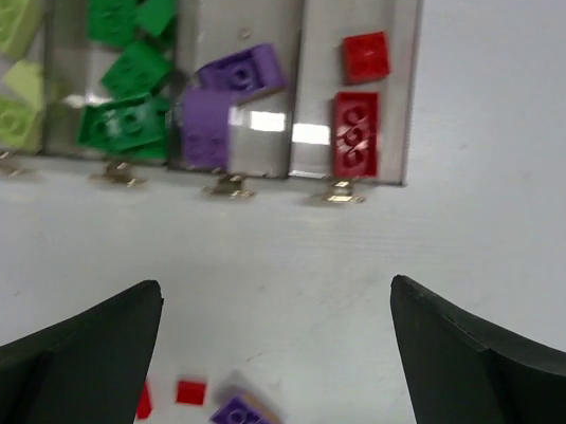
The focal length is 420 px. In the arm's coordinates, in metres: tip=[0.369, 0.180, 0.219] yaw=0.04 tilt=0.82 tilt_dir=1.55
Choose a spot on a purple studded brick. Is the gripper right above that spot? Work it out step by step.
Purple studded brick: pixel (241, 419)
Spot straight below the gripper: (268, 242)
Gap right in the image ≈ -0.025 m
Gap up in the image ≈ -0.142 m
Image right, in the arm's axes = (cos(yaw), sin(yaw)) = (cos(0.04), sin(0.04)) = (0.999, 0.040)
Image up, in the arm's axes = (-sin(yaw), cos(yaw)) = (-0.040, 0.999)
Move = gap right × image right + gap up × image up = -0.025 × (0.999, 0.040) + (-0.142) × (-0.040, 0.999) = (-0.019, -0.143) m
New position = tip + move = (0.369, 0.180) + (-0.019, -0.143) = (0.350, 0.037) m
Distance to move = √((-0.019)² + (-0.143)²) = 0.144 m
Lined up (within 0.02 m)? 0.144 ≥ 0.02, so no
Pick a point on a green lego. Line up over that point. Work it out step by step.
Green lego: pixel (4, 18)
Spot straight below the gripper: (268, 242)
Gap right in the image ≈ -0.182 m
Gap up in the image ≈ 0.162 m
Image right, in the arm's axes = (cos(yaw), sin(yaw)) = (cos(0.04), sin(0.04)) = (0.999, 0.040)
Image up, in the arm's axes = (-sin(yaw), cos(yaw)) = (-0.040, 0.999)
Move = gap right × image right + gap up × image up = -0.182 × (0.999, 0.040) + 0.162 × (-0.040, 0.999) = (-0.188, 0.155) m
New position = tip + move = (0.369, 0.180) + (-0.188, 0.155) = (0.181, 0.335) m
Distance to move = √((-0.188)² + 0.155²) = 0.244 m
Lined up already (within 0.02 m)? 0.244 ≥ 0.02, so no
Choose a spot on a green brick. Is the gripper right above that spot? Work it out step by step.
Green brick: pixel (138, 73)
Spot straight below the gripper: (268, 242)
Gap right in the image ≈ -0.092 m
Gap up in the image ≈ 0.126 m
Image right, in the arm's axes = (cos(yaw), sin(yaw)) = (cos(0.04), sin(0.04)) = (0.999, 0.040)
Image up, in the arm's axes = (-sin(yaw), cos(yaw)) = (-0.040, 0.999)
Move = gap right × image right + gap up × image up = -0.092 × (0.999, 0.040) + 0.126 × (-0.040, 0.999) = (-0.097, 0.122) m
New position = tip + move = (0.369, 0.180) + (-0.097, 0.122) = (0.272, 0.302) m
Distance to move = √((-0.097)² + 0.122²) = 0.156 m
Lined up (within 0.02 m)? 0.156 ≥ 0.02, so no
